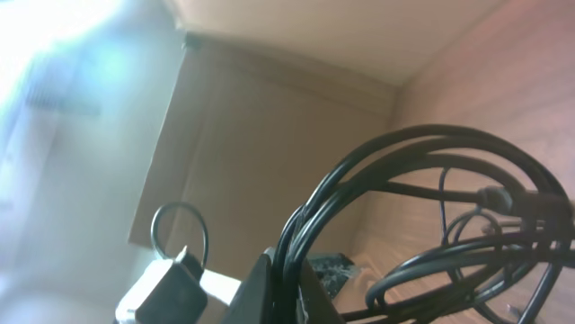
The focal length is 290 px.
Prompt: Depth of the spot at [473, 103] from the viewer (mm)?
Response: 531 mm

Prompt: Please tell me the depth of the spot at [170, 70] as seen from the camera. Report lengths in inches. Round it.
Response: 92 in

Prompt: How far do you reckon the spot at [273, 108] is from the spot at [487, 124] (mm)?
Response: 645 mm

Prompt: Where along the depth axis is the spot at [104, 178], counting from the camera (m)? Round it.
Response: 2.34 m

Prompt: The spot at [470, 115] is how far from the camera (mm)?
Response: 532 mm

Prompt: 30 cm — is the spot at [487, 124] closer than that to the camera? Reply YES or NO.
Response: NO

